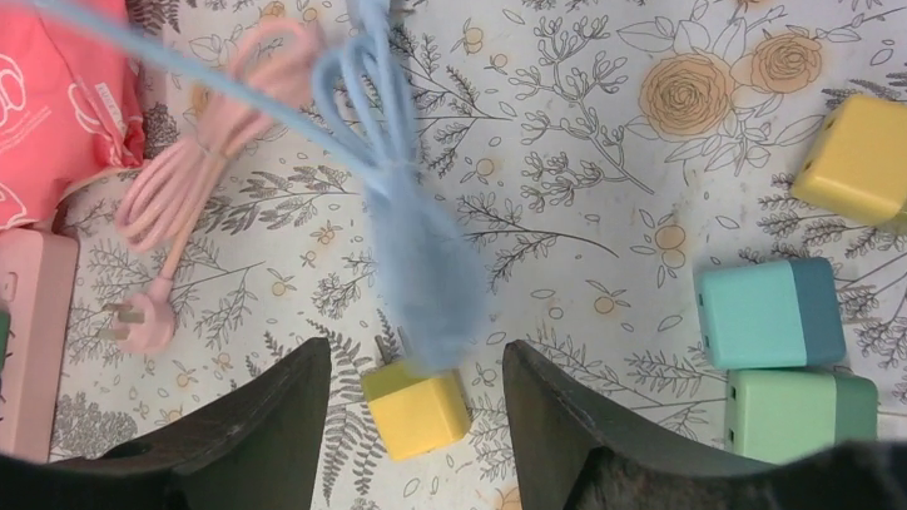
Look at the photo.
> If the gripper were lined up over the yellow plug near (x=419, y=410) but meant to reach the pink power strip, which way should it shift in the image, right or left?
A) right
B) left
B)
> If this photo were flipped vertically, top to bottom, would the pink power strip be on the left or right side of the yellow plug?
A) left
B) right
A)
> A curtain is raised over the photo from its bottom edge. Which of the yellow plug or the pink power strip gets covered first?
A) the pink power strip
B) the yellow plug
B)
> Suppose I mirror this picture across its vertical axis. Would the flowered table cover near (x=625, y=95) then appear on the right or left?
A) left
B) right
A)
